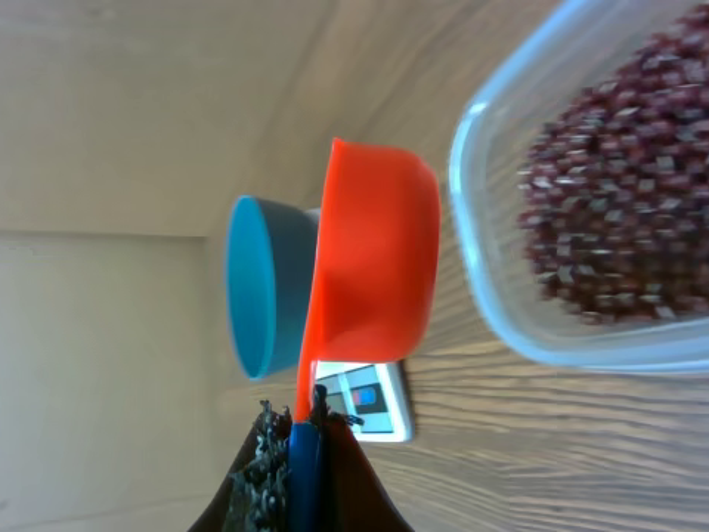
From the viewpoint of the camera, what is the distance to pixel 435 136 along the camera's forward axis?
35.1 centimetres

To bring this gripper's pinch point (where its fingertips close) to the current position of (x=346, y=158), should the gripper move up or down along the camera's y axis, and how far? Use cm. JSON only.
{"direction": "up", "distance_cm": 6.0}

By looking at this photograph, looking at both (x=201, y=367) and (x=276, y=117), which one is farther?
(x=201, y=367)

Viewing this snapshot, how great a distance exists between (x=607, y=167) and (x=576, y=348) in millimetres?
70

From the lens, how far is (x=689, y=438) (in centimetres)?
20.6

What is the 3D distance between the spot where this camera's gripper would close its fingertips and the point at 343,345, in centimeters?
2.6

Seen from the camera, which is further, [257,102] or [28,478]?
[28,478]

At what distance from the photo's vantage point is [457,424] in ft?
1.097

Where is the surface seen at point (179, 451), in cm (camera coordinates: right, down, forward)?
(-40.6, 42.9, 108.1)

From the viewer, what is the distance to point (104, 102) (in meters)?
0.595

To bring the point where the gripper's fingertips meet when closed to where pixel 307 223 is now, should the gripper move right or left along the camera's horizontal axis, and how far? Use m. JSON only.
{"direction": "left", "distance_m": 0.032}

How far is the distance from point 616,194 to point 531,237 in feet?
0.125

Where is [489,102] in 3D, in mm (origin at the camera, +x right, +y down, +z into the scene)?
(54, -66, 197)

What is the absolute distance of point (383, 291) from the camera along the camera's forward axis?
11.0 centimetres

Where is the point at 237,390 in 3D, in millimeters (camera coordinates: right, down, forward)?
(-225, 238, 901)

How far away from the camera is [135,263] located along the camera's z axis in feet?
3.683

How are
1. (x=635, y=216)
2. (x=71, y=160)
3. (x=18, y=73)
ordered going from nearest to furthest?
(x=635, y=216) → (x=18, y=73) → (x=71, y=160)

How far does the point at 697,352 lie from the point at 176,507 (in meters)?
1.167

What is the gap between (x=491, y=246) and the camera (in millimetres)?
206

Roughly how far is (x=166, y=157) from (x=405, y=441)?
608 millimetres

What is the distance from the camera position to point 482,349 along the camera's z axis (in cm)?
31.3

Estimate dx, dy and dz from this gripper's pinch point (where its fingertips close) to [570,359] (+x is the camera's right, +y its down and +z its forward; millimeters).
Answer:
(81, -3, 73)

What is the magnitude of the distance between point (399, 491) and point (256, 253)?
0.263m

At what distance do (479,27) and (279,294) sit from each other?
226mm

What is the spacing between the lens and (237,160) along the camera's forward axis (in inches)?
31.89

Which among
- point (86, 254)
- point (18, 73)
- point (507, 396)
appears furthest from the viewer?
point (86, 254)

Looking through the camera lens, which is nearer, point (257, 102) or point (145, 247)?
point (257, 102)
